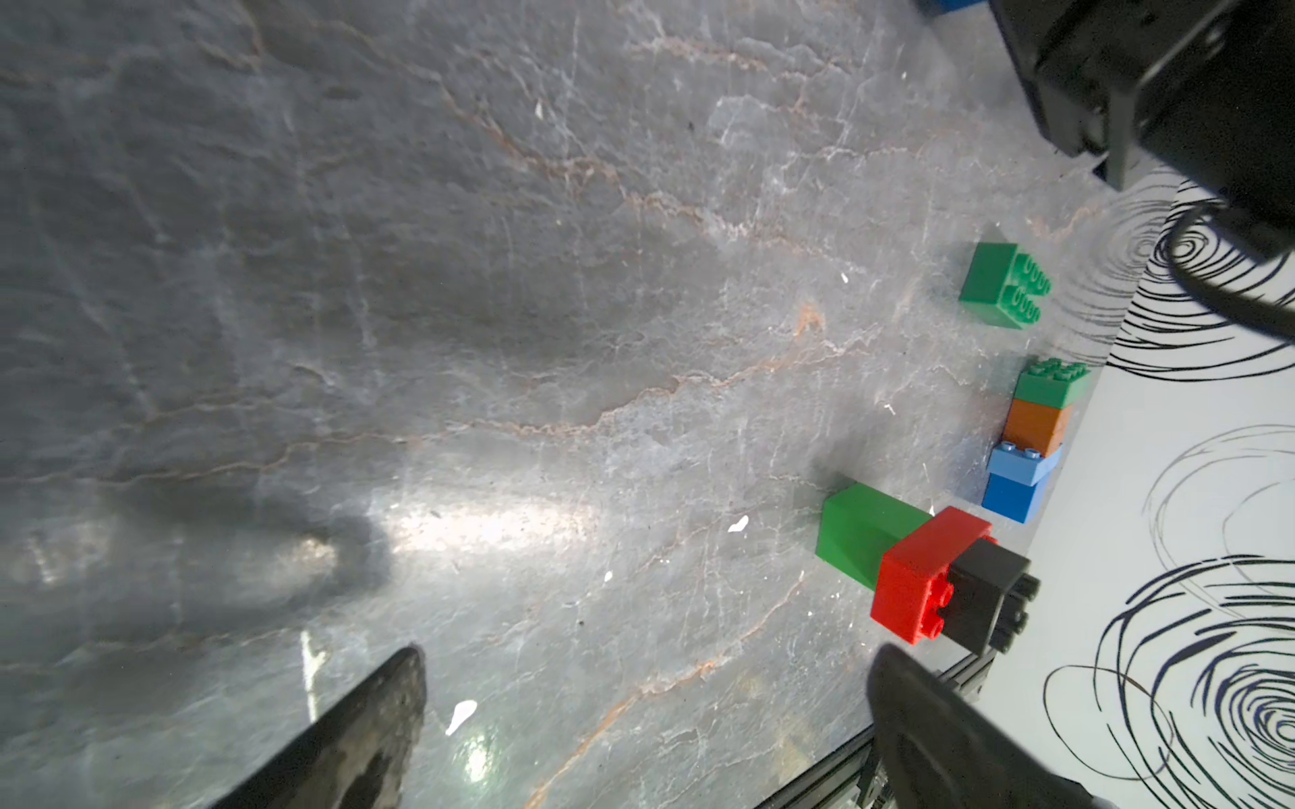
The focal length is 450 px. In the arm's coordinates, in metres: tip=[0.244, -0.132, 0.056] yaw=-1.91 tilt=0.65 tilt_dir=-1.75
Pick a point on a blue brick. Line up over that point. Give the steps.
Blue brick: at (1014, 498)
Spot straight below the gripper: (541, 542)
Error right in the image ≈ 0.404 m
Error up in the image ≈ -0.124 m (as if seen from straight overhead; perspective puts the point's pixel above the landing spot)
Image right, in the arm's axes = (cos(yaw), sin(yaw)) = (cos(-1.91), sin(-1.91)) = (-0.333, -0.943)
Image up, in the arm's axes = (-sin(yaw), cos(yaw)) = (0.943, -0.333)
Move = error right × image right + error up × image up = 0.404 × (-0.333, -0.943) + (-0.124) × (0.943, -0.333) = (-0.251, -0.340) m
New position = tip + move = (0.244, -0.132) + (-0.251, -0.340) = (-0.007, -0.472) m
Distance to move = √((-0.251)² + (-0.340)²) = 0.423 m
Already lined up (within 0.02 m)? 0.423 ≥ 0.02, so no
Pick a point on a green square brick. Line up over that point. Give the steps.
Green square brick: at (1054, 380)
Spot straight below the gripper: (541, 542)
Error right in the image ≈ 0.410 m
Error up in the image ≈ -0.027 m (as if seen from straight overhead; perspective puts the point's pixel above the landing spot)
Image right, in the arm's axes = (cos(yaw), sin(yaw)) = (cos(-1.91), sin(-1.91)) = (-0.333, -0.943)
Image up, in the arm's axes = (-sin(yaw), cos(yaw)) = (0.943, -0.333)
Move = error right × image right + error up × image up = 0.410 × (-0.333, -0.943) + (-0.027) × (0.943, -0.333) = (-0.162, -0.378) m
New position = tip + move = (0.244, -0.132) + (-0.162, -0.378) = (0.082, -0.510) m
Distance to move = √((-0.162)² + (-0.378)²) = 0.411 m
Already lined up (within 0.02 m)? 0.411 ≥ 0.02, so no
